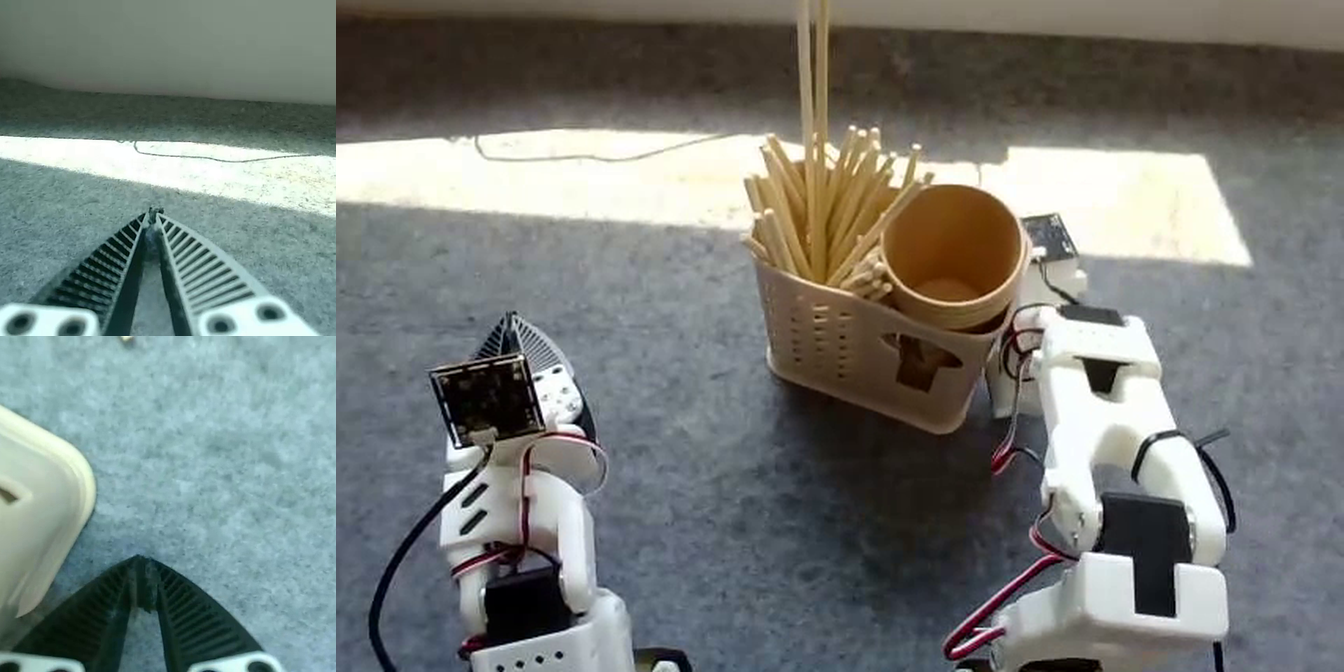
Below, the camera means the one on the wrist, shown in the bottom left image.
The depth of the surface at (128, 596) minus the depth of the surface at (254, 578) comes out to -0.03 m.
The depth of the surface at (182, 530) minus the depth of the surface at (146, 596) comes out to 0.02 m.
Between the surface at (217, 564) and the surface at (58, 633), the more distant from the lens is the surface at (217, 564).
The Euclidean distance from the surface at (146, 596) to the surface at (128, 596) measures 0.01 m.
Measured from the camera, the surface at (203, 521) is 0.14 m away.
